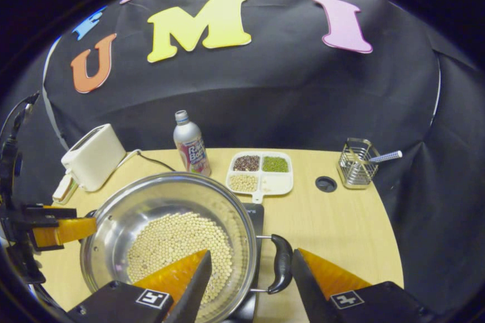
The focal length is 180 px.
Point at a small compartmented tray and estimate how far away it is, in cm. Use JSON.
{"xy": [273, 182], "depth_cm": 39.6}
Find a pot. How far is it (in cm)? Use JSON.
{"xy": [164, 193], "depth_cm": 27.4}
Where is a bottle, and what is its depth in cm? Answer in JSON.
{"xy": [186, 134], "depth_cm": 34.3}
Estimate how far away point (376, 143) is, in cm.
53.0
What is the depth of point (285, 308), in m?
0.205
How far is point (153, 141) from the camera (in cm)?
63.5
